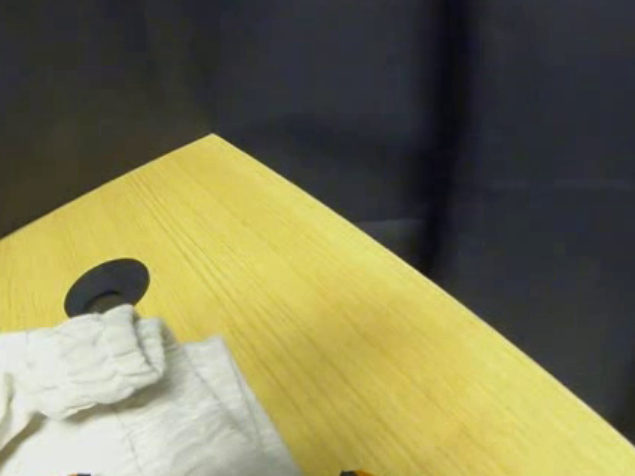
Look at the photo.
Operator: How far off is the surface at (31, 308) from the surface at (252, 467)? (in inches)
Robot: 7.4 in
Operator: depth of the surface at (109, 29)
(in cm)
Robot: 27.0 cm
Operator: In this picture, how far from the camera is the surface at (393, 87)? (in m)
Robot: 0.394 m
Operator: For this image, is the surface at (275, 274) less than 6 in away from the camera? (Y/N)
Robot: N
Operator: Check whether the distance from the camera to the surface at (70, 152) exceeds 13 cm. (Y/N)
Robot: Y
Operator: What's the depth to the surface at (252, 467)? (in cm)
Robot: 14.8 cm
